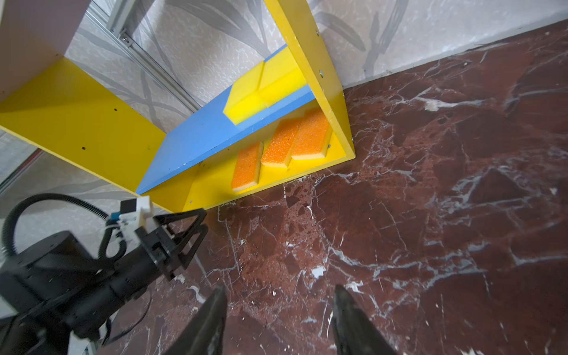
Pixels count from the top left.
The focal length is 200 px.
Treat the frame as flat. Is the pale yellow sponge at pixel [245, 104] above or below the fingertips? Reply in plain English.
In the frame, the pale yellow sponge at pixel [245, 104] is above the fingertips.
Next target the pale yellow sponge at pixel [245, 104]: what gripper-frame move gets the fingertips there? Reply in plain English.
0.043 meters left, 0.046 meters up and 0.258 meters forward in the gripper frame.
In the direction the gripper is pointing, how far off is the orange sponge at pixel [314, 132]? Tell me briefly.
The orange sponge at pixel [314, 132] is 0.321 meters ahead.
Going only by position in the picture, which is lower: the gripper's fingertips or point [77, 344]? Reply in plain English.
In the picture, point [77, 344] appears lower than the gripper's fingertips.
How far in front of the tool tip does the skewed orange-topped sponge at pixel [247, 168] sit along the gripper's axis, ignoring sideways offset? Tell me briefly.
0.363 meters forward.
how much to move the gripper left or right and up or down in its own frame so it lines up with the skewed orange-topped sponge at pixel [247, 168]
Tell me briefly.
Shift 0.062 meters left and 0.100 meters down.
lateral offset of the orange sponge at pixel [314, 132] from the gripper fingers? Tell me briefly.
Something like 0.078 meters right.
